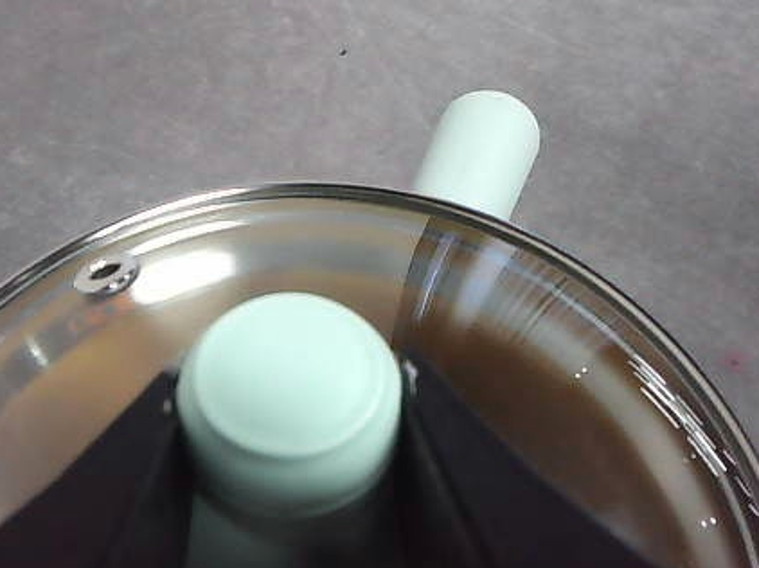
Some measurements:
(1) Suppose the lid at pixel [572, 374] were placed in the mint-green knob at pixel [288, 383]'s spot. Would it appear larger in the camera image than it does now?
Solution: yes
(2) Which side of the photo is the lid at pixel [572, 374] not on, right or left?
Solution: left
